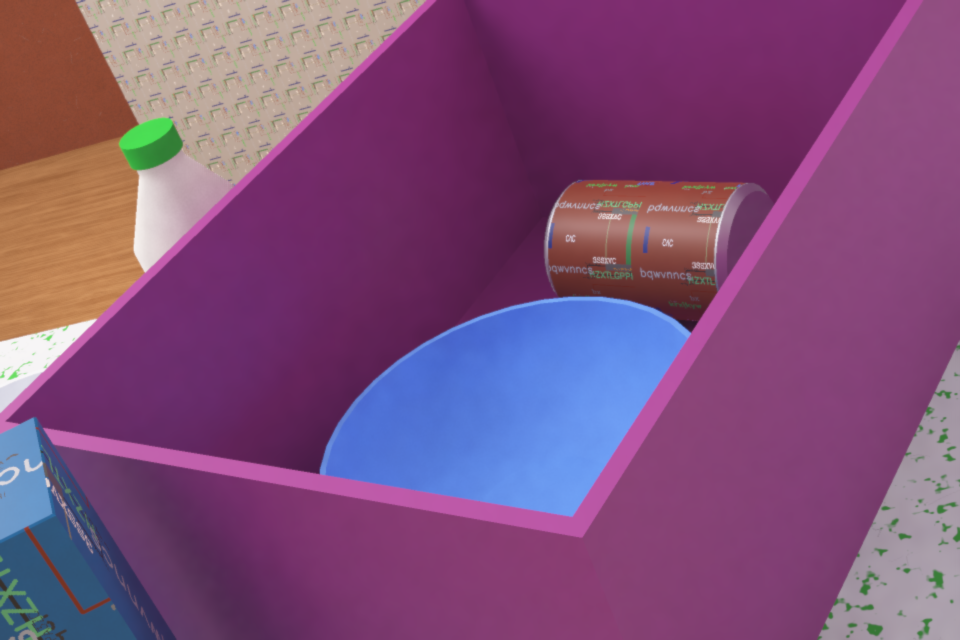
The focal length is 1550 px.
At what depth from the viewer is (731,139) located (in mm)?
864

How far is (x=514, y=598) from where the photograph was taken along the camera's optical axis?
525mm

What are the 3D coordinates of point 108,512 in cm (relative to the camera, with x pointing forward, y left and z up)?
(64.3, 15.5, -8.0)

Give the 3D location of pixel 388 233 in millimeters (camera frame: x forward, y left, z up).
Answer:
(857, 51, 48)

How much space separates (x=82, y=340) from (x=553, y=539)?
290 mm

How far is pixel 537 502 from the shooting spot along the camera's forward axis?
2.481 ft

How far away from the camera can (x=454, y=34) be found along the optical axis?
0.893 metres

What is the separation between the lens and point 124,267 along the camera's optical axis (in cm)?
307.9

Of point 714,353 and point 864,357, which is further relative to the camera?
point 864,357

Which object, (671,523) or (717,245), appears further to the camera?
(717,245)

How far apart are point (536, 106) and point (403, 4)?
6.179ft

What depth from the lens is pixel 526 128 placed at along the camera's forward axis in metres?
0.939

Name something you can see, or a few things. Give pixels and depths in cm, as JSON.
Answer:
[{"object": "can", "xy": [651, 240], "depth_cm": 80.0}]

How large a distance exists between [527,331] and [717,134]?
0.170m

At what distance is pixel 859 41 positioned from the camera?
783mm

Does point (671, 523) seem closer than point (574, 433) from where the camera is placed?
Yes

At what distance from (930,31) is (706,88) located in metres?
0.171

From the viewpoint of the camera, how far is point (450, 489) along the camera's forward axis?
2.555 ft
